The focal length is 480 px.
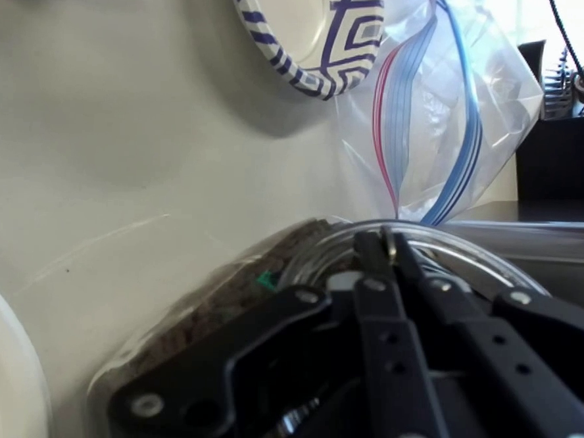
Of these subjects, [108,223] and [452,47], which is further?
[452,47]

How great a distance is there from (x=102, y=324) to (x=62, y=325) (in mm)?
19

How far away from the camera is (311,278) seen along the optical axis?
173mm

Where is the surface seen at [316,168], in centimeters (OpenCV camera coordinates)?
(1.7, -3.7, 35.0)

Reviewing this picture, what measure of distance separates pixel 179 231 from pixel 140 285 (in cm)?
3.5

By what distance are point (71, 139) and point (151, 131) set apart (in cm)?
4.2

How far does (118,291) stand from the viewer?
0.771 ft

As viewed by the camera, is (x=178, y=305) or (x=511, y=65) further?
(x=511, y=65)

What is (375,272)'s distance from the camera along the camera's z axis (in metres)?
0.136

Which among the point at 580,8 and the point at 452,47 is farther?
the point at 580,8

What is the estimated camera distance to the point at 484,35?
1.393 feet

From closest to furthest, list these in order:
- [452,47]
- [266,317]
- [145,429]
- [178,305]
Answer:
[145,429] < [266,317] < [178,305] < [452,47]

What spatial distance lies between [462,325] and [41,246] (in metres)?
0.178

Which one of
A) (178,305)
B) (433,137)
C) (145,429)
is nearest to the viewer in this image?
(145,429)

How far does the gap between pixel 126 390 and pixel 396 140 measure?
27.7 centimetres

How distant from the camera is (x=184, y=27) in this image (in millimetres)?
261

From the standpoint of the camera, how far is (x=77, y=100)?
0.218 meters

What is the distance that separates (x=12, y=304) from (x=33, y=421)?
1.87 inches

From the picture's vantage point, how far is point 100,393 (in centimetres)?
22.1

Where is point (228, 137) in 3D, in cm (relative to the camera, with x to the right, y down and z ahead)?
(-3.8, -4.8, 28.6)

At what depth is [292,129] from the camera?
330 mm

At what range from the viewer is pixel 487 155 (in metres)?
0.345

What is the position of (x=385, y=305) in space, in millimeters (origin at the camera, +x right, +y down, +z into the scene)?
(23, 21, 117)
